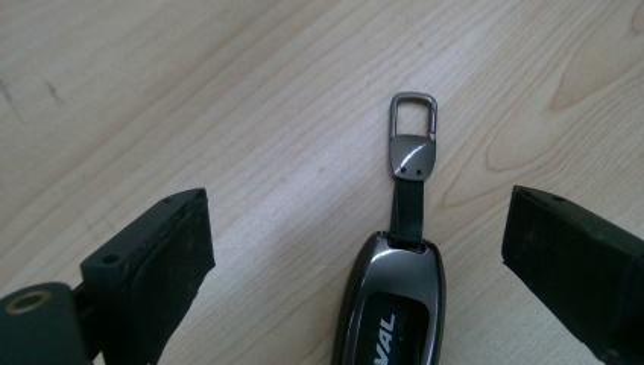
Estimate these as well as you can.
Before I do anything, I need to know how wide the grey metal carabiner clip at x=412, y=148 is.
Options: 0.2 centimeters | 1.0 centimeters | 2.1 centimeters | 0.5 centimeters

2.1 centimeters

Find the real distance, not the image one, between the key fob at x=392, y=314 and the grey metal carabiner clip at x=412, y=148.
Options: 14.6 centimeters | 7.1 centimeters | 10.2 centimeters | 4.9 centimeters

7.1 centimeters

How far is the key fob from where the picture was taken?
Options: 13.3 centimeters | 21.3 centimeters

13.3 centimeters

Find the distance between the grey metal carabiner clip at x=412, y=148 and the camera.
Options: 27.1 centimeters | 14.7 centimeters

14.7 centimeters

